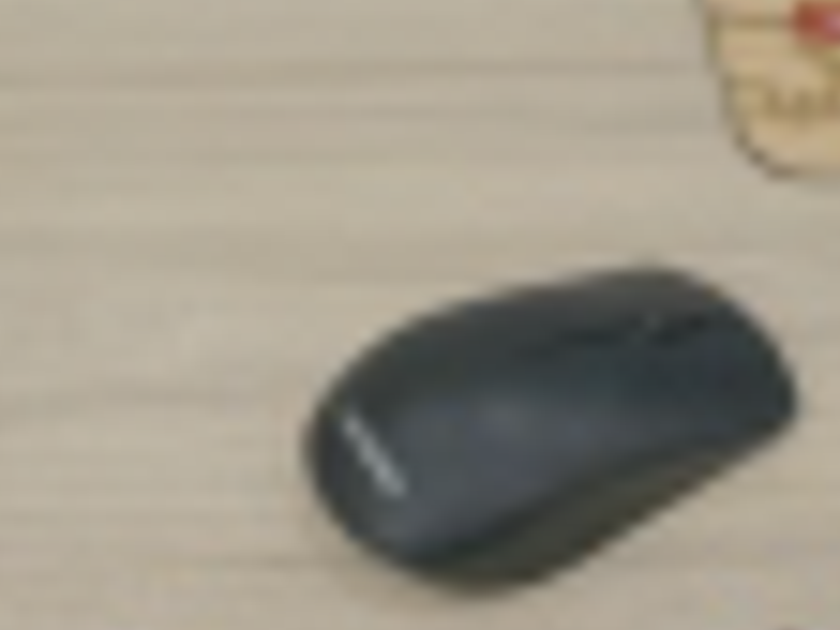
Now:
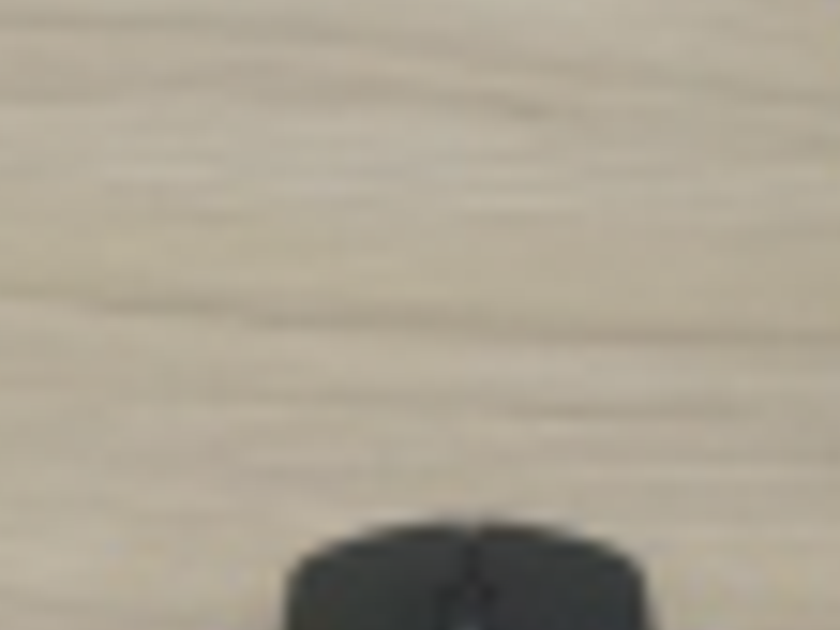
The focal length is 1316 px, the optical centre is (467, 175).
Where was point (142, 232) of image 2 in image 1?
[142, 41]
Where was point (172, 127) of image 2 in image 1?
out of view
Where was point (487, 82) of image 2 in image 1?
out of view
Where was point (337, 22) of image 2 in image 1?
out of view
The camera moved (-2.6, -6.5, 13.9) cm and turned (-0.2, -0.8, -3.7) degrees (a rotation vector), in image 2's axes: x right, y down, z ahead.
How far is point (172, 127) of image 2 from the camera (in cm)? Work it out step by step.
In image 1: out of view, so can't triangulate
Depth ≈ 31.4 cm
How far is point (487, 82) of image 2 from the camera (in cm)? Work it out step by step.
In image 1: out of view, so can't triangulate
Depth ≈ 32.9 cm
